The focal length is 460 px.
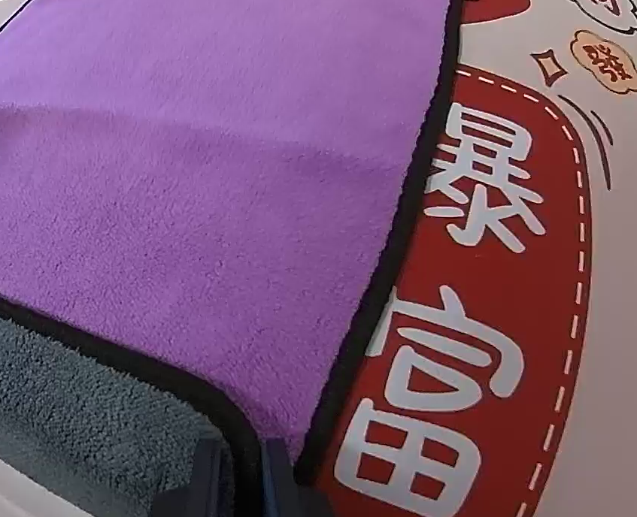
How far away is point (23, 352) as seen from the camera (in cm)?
12.9

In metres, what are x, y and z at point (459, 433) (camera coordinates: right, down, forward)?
(0.045, 0.052, 0.131)

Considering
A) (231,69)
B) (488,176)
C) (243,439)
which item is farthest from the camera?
(231,69)

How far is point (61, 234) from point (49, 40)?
153mm

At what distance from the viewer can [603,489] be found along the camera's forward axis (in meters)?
0.121

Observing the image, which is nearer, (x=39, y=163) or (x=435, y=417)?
(x=435, y=417)

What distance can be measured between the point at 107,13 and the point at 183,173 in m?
0.150

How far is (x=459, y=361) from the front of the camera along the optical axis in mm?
141

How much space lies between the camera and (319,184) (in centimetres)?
16.6

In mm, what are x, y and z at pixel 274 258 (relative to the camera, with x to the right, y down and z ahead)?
(-14, 0, 153)

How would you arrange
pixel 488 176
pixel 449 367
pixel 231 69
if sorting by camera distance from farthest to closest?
pixel 231 69 → pixel 488 176 → pixel 449 367

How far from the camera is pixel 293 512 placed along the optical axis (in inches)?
3.25

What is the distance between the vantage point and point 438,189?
0.169 metres

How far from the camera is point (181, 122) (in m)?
0.182

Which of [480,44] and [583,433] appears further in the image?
[480,44]

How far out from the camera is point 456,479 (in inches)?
4.91

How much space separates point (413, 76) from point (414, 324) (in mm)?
113

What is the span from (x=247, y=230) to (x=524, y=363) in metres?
0.105

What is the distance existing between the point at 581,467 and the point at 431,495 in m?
0.056

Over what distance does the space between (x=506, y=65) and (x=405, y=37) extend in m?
0.052

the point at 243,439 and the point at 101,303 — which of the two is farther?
the point at 101,303

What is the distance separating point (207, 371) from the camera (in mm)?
136

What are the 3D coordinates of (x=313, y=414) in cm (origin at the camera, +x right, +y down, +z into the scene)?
(-0.1, 4.6, 13.1)
